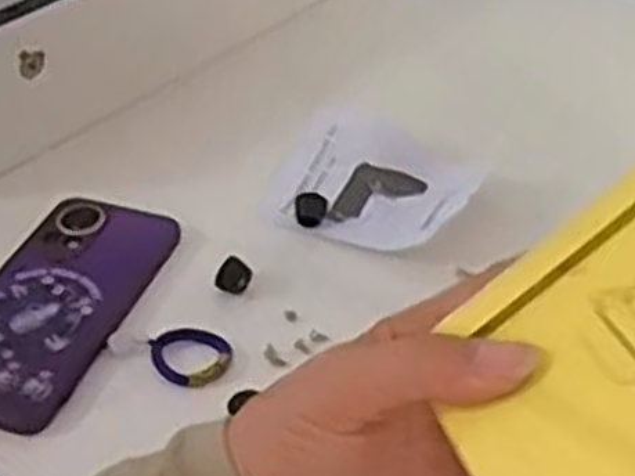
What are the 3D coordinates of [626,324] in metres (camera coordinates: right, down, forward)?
(0.084, 0.023, 0.300)

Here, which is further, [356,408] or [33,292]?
[33,292]

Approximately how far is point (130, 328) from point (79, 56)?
0.200m

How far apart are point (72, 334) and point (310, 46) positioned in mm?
350

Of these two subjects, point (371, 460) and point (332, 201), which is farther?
point (332, 201)

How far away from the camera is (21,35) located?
25.06 inches

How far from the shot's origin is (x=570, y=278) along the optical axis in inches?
12.64

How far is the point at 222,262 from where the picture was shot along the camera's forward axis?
596 mm

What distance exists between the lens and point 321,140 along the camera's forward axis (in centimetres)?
64.9

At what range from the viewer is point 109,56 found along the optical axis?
69.5 centimetres

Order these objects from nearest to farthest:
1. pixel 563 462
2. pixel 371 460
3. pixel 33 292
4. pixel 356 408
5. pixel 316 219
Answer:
pixel 563 462, pixel 356 408, pixel 371 460, pixel 33 292, pixel 316 219

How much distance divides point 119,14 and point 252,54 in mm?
132

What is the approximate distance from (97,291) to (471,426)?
31.1cm

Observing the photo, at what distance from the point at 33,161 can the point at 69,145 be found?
0.083ft

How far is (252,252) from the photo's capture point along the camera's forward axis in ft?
2.022

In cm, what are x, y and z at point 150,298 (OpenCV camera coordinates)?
(-8.8, 3.2, 57.9)

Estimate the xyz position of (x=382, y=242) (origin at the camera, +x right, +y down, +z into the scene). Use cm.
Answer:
(3.6, 0.3, 61.4)

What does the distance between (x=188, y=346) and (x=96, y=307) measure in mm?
56

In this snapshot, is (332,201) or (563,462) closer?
(563,462)

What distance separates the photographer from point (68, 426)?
20.34 inches

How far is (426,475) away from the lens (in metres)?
0.370

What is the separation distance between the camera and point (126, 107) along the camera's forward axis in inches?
28.34

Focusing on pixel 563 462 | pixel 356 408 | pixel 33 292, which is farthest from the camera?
pixel 33 292
